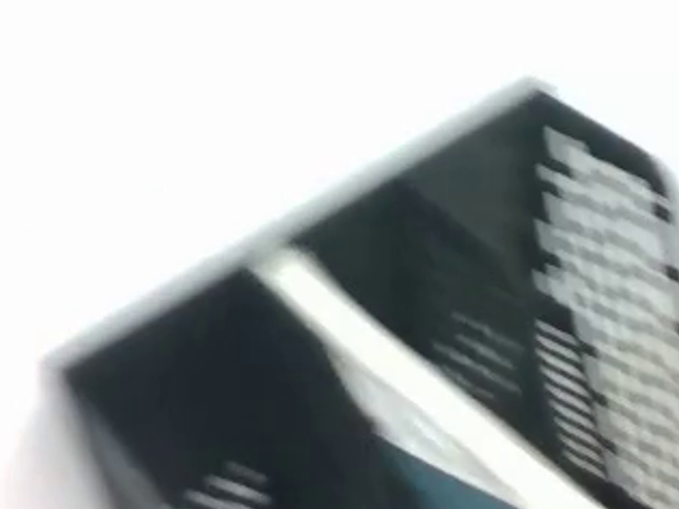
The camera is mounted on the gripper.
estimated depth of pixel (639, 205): 60.1 centimetres
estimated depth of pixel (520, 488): 44.5 centimetres
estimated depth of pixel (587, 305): 66.0 centimetres
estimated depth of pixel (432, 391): 47.7 centimetres
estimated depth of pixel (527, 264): 66.0 centimetres
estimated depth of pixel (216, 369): 57.0 centimetres
